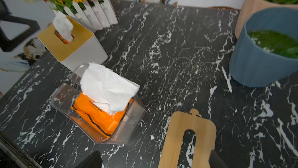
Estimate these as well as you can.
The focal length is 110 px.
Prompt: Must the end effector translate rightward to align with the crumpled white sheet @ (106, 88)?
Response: Nope.

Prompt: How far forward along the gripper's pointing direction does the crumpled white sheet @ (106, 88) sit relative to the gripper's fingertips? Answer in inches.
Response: 6.1

